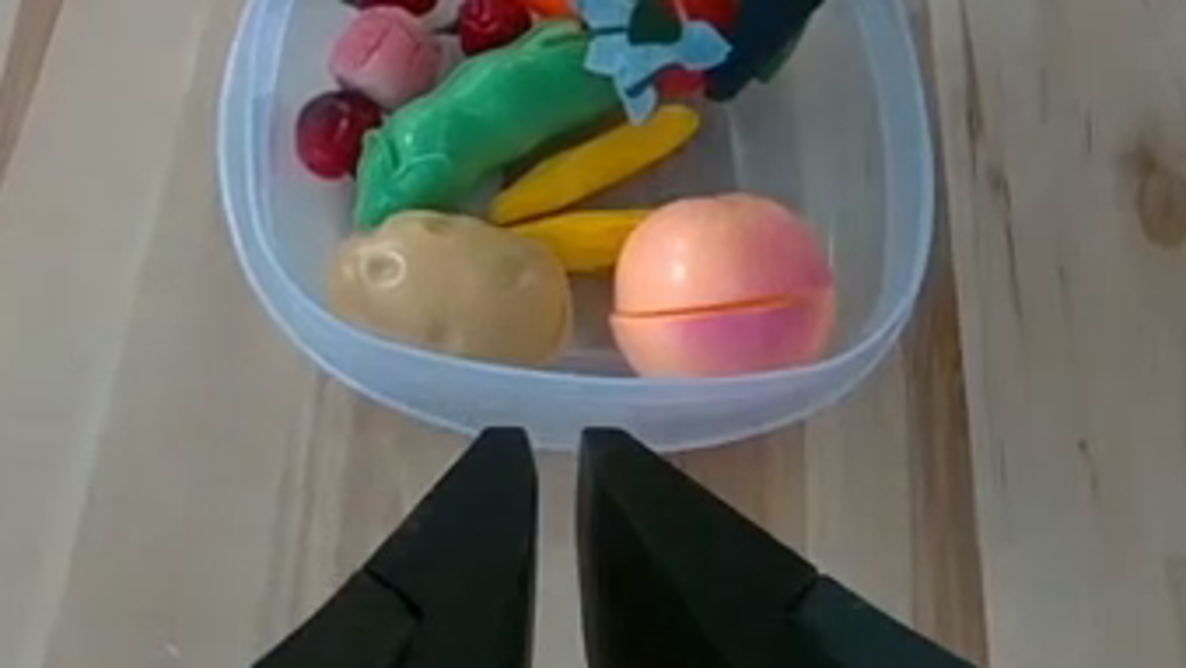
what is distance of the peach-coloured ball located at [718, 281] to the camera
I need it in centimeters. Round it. Roughly 27cm.
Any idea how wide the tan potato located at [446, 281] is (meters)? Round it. About 0.03m across.
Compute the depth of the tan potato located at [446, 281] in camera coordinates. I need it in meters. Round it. About 0.27m.
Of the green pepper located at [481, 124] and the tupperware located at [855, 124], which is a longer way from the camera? The farther one is the tupperware.
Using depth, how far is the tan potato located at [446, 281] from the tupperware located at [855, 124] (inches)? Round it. Looks like 6in.
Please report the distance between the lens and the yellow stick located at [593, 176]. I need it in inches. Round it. Around 12in.
